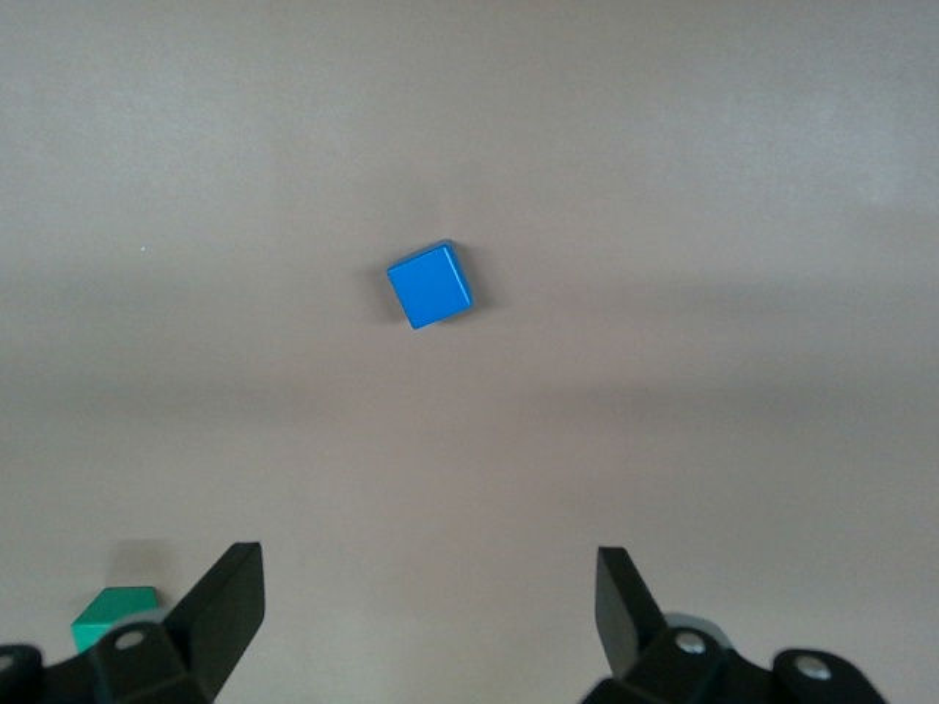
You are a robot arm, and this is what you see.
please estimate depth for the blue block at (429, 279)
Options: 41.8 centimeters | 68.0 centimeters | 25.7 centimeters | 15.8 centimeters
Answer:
41.8 centimeters
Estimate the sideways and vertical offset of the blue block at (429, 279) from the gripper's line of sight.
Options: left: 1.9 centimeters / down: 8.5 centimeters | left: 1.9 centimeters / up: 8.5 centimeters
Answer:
left: 1.9 centimeters / up: 8.5 centimeters
